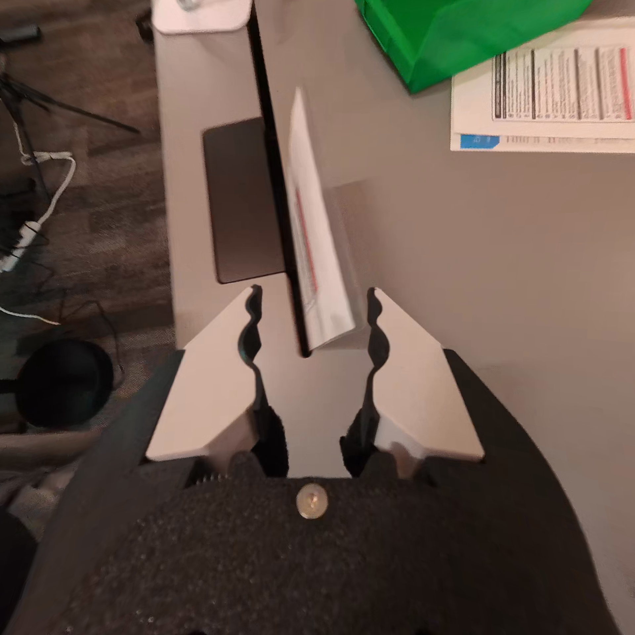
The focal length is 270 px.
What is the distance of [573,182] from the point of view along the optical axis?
0.346 m

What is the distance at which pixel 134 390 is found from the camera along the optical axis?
1158 mm

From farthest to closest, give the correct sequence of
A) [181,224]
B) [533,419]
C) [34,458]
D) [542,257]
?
[34,458] → [181,224] → [542,257] → [533,419]

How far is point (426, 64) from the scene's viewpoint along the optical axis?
35.0 centimetres

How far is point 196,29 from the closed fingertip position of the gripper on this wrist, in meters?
0.590

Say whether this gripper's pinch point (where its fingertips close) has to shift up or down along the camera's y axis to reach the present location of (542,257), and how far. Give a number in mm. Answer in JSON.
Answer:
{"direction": "up", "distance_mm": 59}

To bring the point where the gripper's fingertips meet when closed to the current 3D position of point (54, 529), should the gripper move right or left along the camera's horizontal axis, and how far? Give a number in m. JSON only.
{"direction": "left", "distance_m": 0.048}

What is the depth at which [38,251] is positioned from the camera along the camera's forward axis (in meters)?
1.326

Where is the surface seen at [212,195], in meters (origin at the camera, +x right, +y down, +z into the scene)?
(-0.155, -0.179, 0.391)

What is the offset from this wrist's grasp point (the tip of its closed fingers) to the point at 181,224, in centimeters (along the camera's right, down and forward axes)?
(-19.7, -11.9, 23.4)

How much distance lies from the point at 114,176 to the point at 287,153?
4.835 feet

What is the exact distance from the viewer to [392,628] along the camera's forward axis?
0.120 feet

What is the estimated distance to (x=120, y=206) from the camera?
1.331 metres

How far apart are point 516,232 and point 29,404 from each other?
1.714 m

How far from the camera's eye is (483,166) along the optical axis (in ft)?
1.186

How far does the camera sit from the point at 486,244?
343 millimetres

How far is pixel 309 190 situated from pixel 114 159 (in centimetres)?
170.9

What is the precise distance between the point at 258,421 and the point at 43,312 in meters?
1.750

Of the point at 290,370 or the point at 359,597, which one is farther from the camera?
the point at 290,370

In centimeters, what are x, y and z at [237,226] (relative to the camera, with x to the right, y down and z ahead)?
(-11.3, -13.0, 37.9)

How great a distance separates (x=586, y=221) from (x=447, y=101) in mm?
248

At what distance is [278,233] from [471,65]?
371mm

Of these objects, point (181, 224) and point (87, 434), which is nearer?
point (181, 224)

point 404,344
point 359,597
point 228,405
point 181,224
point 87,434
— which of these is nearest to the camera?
point 359,597

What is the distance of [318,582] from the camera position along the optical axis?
4.0 centimetres

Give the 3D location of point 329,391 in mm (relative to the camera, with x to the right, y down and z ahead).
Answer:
(15, 91, 327)
